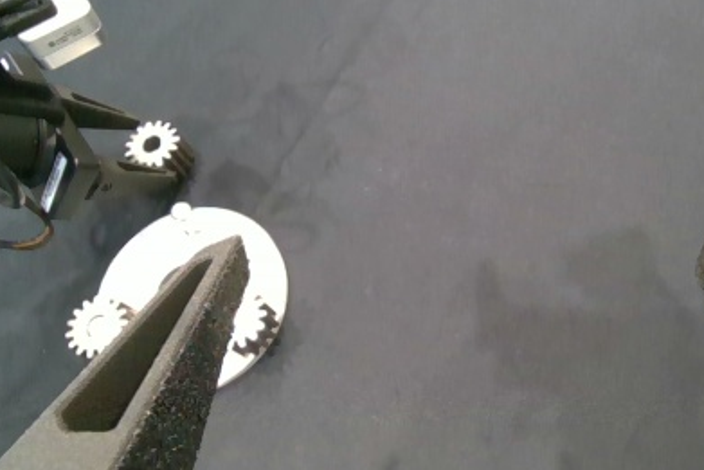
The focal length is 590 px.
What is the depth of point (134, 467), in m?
0.075
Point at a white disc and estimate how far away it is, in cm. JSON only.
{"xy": [164, 245], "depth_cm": 42.7}
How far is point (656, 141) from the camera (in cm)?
42.6
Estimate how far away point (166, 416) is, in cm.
8.5
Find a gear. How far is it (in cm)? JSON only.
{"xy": [99, 321], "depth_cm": 40.6}
